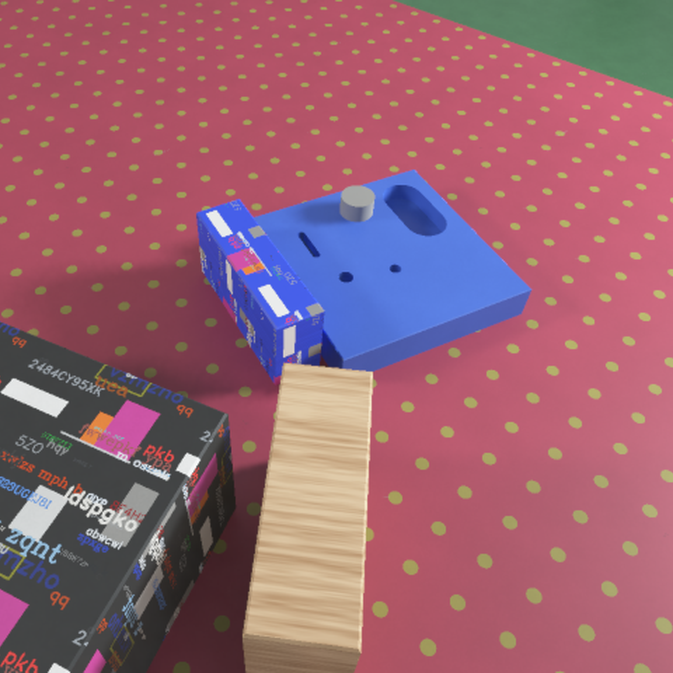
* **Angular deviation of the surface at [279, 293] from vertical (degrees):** 90
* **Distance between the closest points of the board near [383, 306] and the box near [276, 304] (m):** 0.004
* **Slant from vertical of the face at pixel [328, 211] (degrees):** 90
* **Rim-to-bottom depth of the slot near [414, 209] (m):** 0.009
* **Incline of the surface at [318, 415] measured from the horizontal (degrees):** 0
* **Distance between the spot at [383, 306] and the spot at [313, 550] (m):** 0.148
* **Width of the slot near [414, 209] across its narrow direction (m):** 0.022
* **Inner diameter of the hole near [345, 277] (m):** 0.007
